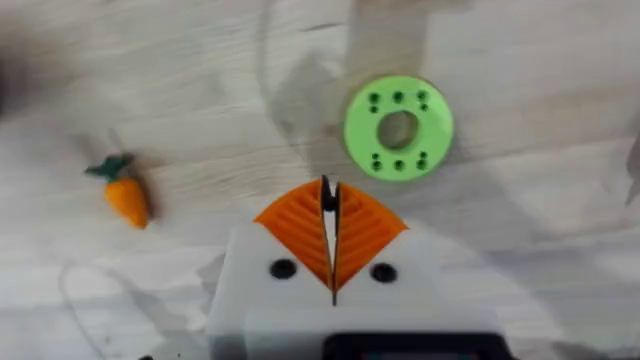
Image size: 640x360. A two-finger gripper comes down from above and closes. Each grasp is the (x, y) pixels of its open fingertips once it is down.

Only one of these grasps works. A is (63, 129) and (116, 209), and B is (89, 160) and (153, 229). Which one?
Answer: B

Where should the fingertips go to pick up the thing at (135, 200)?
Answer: [[97, 154], [150, 230]]

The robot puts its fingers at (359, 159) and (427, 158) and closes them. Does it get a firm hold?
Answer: No

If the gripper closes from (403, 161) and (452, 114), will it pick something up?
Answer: No

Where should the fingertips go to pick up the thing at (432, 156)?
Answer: [[388, 189], [398, 126]]

